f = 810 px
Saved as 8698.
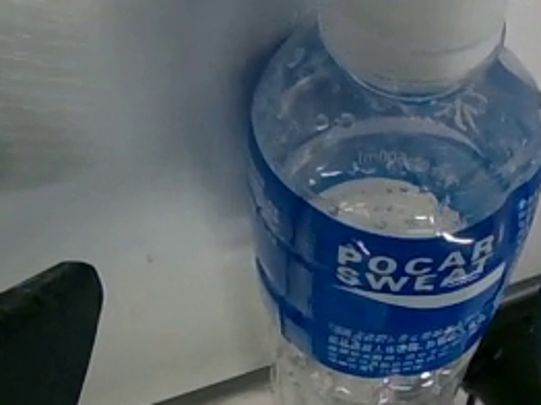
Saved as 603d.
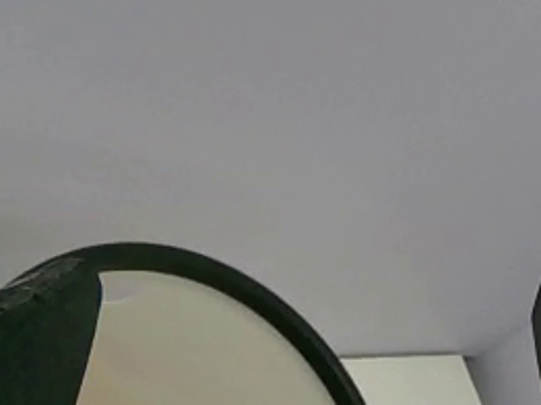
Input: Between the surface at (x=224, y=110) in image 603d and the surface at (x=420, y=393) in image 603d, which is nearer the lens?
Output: The closer one is the surface at (x=224, y=110) in image 603d.
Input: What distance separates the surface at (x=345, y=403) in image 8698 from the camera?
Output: The surface at (x=345, y=403) in image 8698 sits about 21.7 cm away.
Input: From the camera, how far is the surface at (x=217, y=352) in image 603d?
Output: That's 37.7 cm.
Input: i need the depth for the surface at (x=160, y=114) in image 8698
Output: Around 16.7 cm.
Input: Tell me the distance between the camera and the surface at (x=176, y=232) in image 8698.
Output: Its depth is about 20.4 cm.
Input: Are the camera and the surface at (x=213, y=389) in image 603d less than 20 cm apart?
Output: No.
